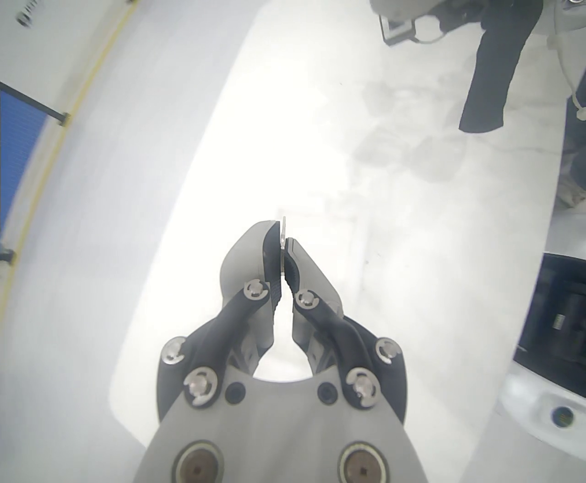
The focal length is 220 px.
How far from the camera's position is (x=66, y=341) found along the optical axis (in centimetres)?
152.5

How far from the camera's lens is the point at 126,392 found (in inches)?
16.76

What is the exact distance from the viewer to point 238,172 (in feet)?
1.38

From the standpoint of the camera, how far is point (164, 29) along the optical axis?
5.576 feet

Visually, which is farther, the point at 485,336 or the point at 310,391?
the point at 485,336

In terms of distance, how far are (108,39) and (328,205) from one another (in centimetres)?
319.9

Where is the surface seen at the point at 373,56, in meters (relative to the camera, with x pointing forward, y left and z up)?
(0.371, -0.158, 0.332)

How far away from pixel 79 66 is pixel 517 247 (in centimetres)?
333.2

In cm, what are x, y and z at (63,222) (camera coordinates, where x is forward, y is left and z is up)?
(175.3, 187.3, 16.4)

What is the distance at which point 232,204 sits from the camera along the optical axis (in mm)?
414

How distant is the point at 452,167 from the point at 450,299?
188 mm

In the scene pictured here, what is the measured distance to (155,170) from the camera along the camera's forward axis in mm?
1455

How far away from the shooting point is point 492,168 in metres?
0.29

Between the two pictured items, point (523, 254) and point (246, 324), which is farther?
point (523, 254)

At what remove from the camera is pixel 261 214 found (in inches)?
15.42

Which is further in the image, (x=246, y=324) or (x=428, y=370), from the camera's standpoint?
(x=428, y=370)

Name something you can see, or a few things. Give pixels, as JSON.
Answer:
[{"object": "thin silver key", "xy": [283, 228]}]

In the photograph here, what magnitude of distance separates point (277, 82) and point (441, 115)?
0.30 metres
